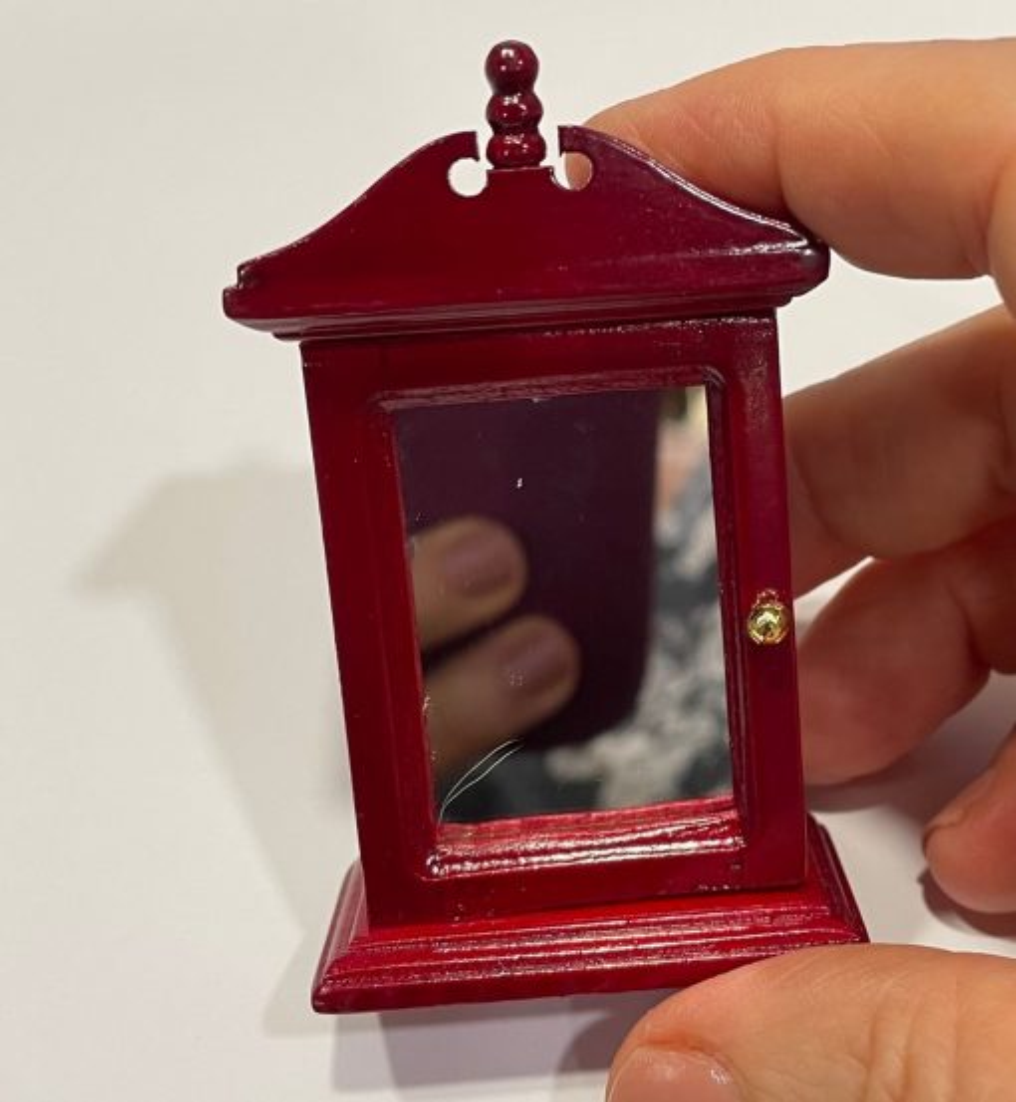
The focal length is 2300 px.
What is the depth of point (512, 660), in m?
0.212
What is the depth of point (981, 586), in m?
0.259
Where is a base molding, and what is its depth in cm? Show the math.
Pixel: (580, 943)
Endpoints: (317, 975), (855, 911)
Span in the image = sqrt((855 - 317)^2 + (975 - 911)^2) = 542 px
Actual span: about 5.0 cm
Distance from the camera = focal length * actual span / span in the image = 2300 * 5.0 / 542 = 21.2 cm
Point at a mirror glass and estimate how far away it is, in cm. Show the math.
Pixel: (566, 602)
Endpoints: (546, 399), (586, 810)
Span in the image = sqrt((586 - 546)^2 + (810 - 399)^2) = 413 px
Actual span: about 3.8 cm
Distance from the camera = focal length * actual span / span in the image = 2300 * 3.8 / 413 = 21.2 cm
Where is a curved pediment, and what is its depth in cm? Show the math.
Pixel: (524, 254)
Endpoints: (244, 266), (817, 242)
Span in the image = sqrt((817 - 244)^2 + (266 - 242)^2) = 574 px
Actual span: about 4.9 cm
Distance from the camera = focal length * actual span / span in the image = 2300 * 4.9 / 574 = 19.6 cm
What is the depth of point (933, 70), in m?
0.210
